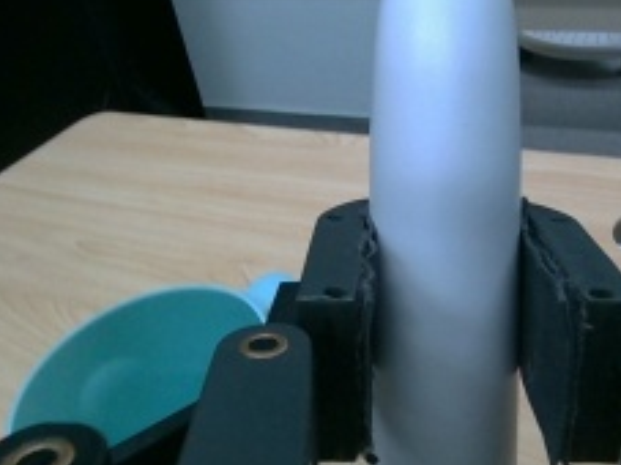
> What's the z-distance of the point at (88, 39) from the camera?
54.0 inches.
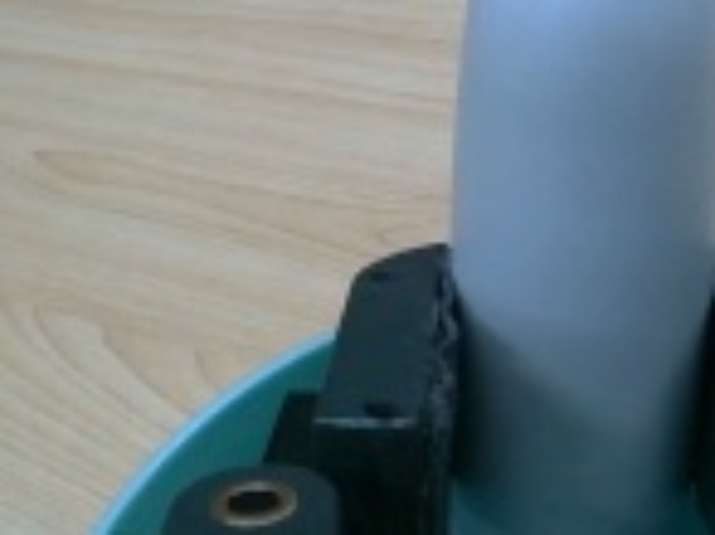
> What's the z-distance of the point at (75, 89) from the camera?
14.3 inches.
